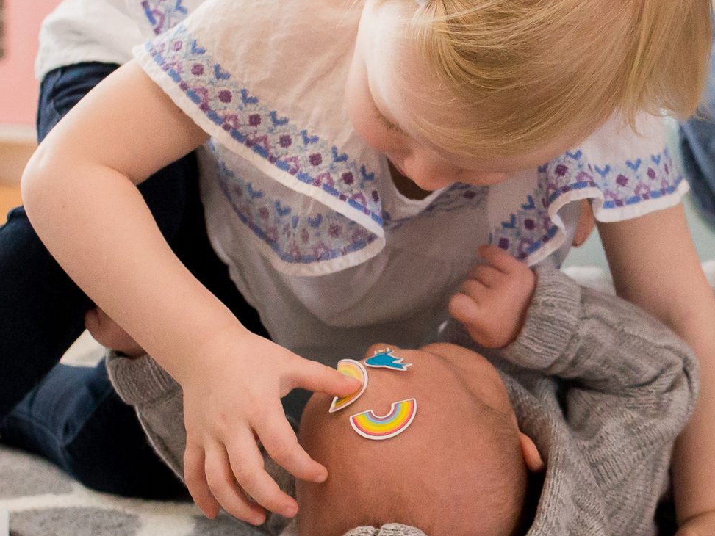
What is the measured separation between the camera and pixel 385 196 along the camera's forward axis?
3.04 ft

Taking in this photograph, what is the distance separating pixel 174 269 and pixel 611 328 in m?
0.24

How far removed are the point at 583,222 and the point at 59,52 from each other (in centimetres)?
33

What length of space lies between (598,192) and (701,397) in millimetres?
141

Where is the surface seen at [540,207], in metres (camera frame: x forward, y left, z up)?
(0.95, -0.10, 0.03)

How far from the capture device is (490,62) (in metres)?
0.75

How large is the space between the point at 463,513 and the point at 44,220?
251mm

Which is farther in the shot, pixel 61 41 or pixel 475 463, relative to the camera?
pixel 61 41

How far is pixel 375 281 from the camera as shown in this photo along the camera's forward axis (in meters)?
0.98

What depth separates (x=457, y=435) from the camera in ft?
2.74

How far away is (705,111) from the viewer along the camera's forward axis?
3.85 feet

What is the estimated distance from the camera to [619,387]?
930 mm

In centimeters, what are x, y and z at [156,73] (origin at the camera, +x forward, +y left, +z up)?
(87, 10, 10)

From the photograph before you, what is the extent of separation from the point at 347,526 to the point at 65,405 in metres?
0.32

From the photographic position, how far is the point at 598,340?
91cm

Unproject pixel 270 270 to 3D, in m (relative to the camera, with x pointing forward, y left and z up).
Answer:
(1.00, 0.05, 0.00)

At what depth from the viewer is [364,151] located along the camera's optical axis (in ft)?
2.92

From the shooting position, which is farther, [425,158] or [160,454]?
[160,454]

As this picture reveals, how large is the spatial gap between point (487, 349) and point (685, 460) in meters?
0.14

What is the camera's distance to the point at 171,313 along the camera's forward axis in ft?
2.69
